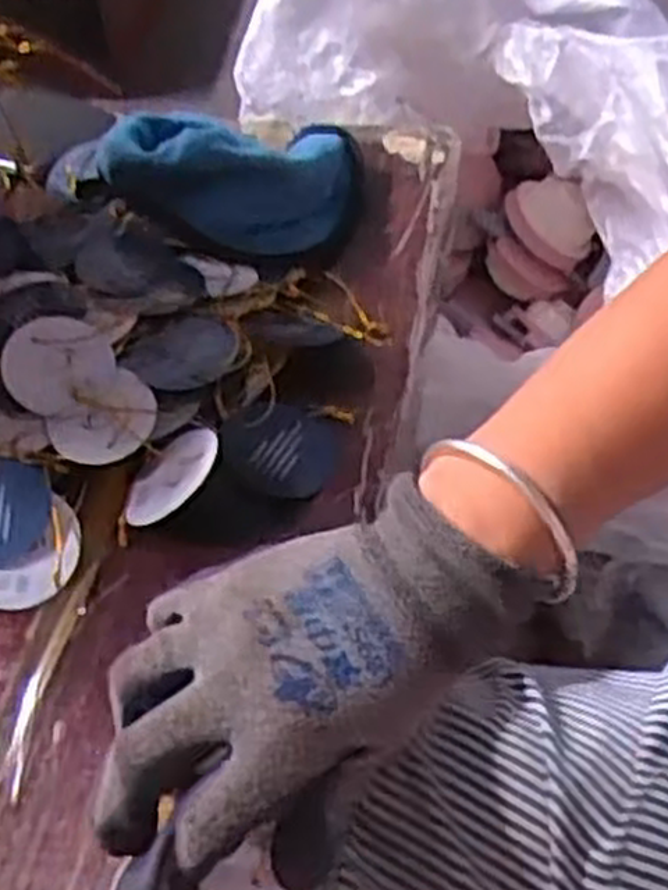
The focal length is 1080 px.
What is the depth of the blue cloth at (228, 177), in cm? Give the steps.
Edges: (98, 174), (358, 197)
Real span ≈ 14.6 cm
Span in the image = √((358 - 98)² + (197 - 174)²) = 261 px
Depth = focal length × real span / span in the image = 1080 × 14.6 / 261 = 60.4 cm
